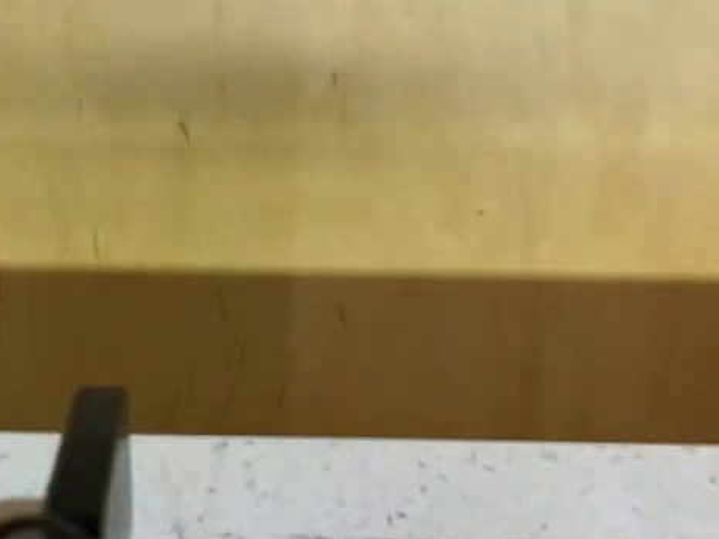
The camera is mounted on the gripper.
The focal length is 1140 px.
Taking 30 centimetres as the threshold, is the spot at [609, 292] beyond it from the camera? yes
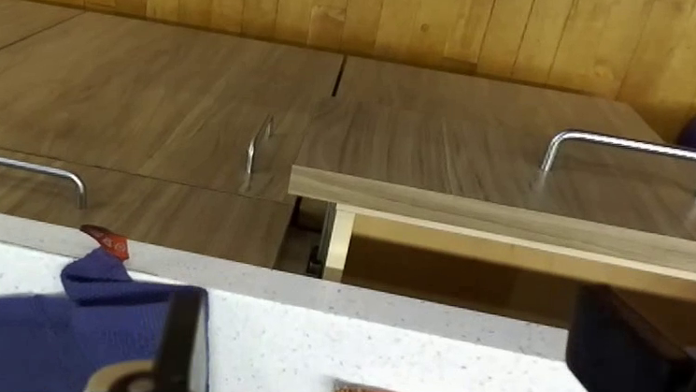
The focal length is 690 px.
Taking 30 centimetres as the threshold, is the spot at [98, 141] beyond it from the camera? yes
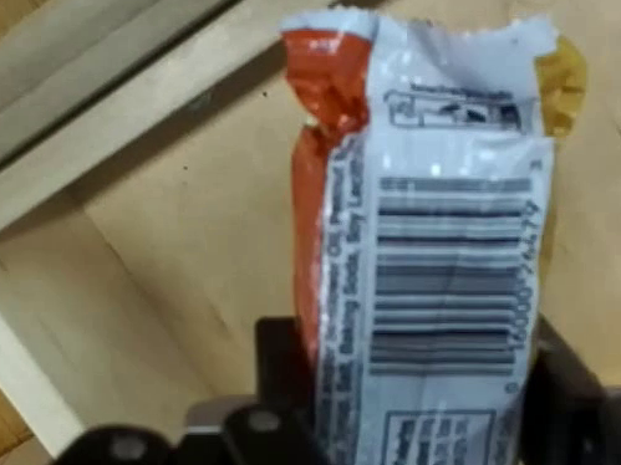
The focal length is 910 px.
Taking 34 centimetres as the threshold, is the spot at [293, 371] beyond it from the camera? no
